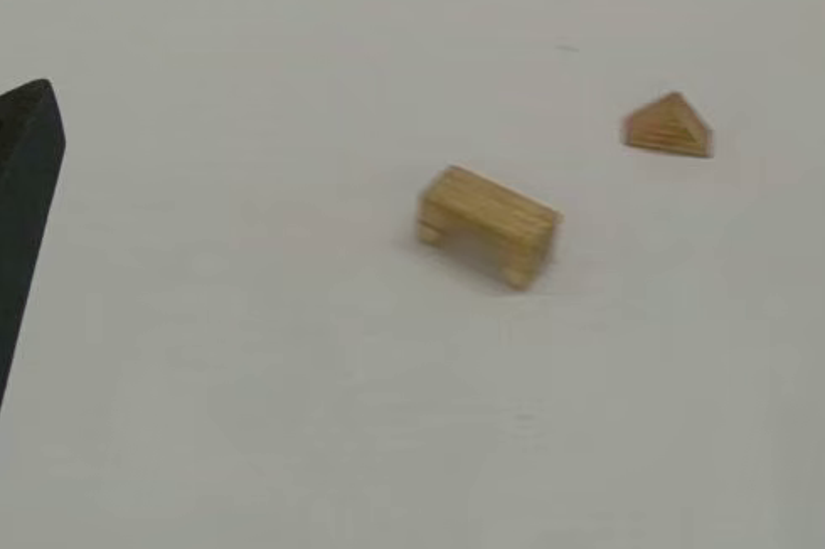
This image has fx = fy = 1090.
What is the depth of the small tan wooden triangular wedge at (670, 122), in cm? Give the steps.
Real span: about 4.4 cm
Edge pixels: (626, 118), (708, 127)
Span in pixels = sqrt((708 - 626)^2 + (127 - 118)^2) = 82 px
Distance = focal length * real span / span in pixels = 1090 * 4.4 / 82 = 58.5 cm
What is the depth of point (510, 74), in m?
0.636
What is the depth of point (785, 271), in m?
0.526
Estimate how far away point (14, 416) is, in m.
0.443
